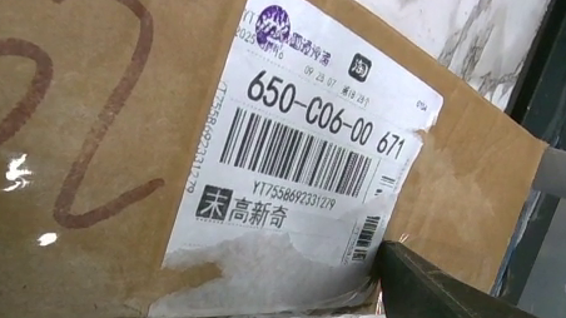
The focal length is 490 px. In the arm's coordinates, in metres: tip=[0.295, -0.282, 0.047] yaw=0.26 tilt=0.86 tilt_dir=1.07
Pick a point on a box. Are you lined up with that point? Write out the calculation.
Box: pixel (74, 49)
Going straight down, the gripper lands at: (239, 254)
Offset right in the picture ~ -0.057 m
Offset up in the picture ~ 0.061 m
Picture right, in the arm's axes = (cos(yaw), sin(yaw)) = (cos(0.26), sin(0.26)) = (0.966, 0.257)
Picture up, in the arm's axes = (-sin(yaw), cos(yaw)) = (-0.257, 0.966)
Move = offset right * picture right + offset up * picture up = -0.057 * (0.966, 0.257) + 0.061 * (-0.257, 0.966) = (-0.071, 0.044) m
Target = tip + move = (0.295, -0.282) + (-0.071, 0.044) = (0.224, -0.238) m
Distance to move = sqrt((-0.071)**2 + 0.044**2) = 0.084 m
Lined up (within 0.02 m)? 0.084 >= 0.02, so no
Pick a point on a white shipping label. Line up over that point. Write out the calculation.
White shipping label: pixel (311, 143)
Going straight down, the gripper lands at: (239, 254)
Offset right in the picture ~ -0.008 m (as if seen from straight overhead; perspective puts the point's pixel right of the landing spot)
Offset up in the picture ~ 0.040 m
Picture right, in the arm's axes = (cos(yaw), sin(yaw)) = (cos(0.26), sin(0.26)) = (0.966, 0.257)
Picture up, in the arm's axes = (-sin(yaw), cos(yaw)) = (-0.257, 0.966)
Move = offset right * picture right + offset up * picture up = -0.008 * (0.966, 0.257) + 0.040 * (-0.257, 0.966) = (-0.018, 0.037) m
Target = tip + move = (0.295, -0.282) + (-0.018, 0.037) = (0.277, -0.245) m
Distance to move = sqrt((-0.018)**2 + 0.037**2) = 0.041 m
Lined up before moving (within 0.02 m)? 0.041 >= 0.02, so no
